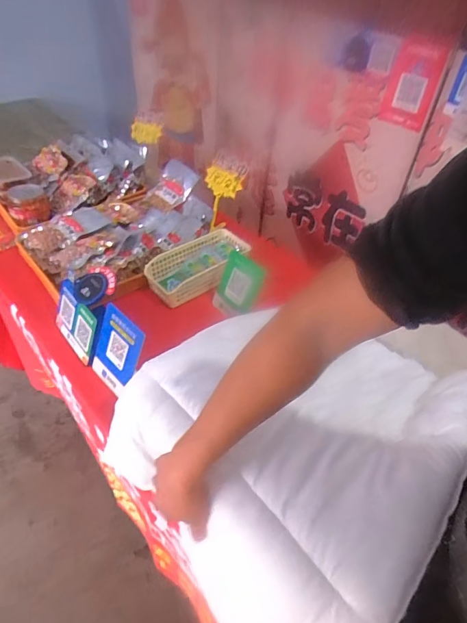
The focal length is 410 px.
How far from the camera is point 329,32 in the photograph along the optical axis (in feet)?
3.648

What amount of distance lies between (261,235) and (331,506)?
3.838ft

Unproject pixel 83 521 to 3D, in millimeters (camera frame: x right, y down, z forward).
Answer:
(-481, 675, 1331)

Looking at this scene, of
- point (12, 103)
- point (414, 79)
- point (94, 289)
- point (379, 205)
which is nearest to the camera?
point (94, 289)

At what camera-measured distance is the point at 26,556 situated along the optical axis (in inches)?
48.43

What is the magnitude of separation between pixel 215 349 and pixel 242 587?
1.162 feet

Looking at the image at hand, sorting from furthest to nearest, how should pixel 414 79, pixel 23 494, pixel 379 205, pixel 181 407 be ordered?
pixel 23 494 → pixel 379 205 → pixel 414 79 → pixel 181 407

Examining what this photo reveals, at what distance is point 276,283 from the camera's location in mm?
1405

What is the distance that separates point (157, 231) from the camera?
113.1 cm

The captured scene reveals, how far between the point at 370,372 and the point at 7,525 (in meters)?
1.226

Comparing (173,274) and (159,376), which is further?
(173,274)

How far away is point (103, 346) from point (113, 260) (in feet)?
0.969

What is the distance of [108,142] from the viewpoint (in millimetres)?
1454

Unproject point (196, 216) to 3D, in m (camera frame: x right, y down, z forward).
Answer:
(-0.108, -0.280, 1.221)

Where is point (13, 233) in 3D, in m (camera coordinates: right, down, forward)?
(-0.665, -0.235, 1.251)

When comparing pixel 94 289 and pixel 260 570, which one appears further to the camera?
pixel 94 289

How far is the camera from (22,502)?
137.3 centimetres

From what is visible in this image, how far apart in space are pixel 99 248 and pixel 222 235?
0.336 m

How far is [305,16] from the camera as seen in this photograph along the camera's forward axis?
1033 millimetres

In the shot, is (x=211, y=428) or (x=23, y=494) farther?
(x=23, y=494)

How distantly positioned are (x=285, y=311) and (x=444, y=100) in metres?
0.835

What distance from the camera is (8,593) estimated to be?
3.793 feet

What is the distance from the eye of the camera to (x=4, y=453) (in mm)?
1515
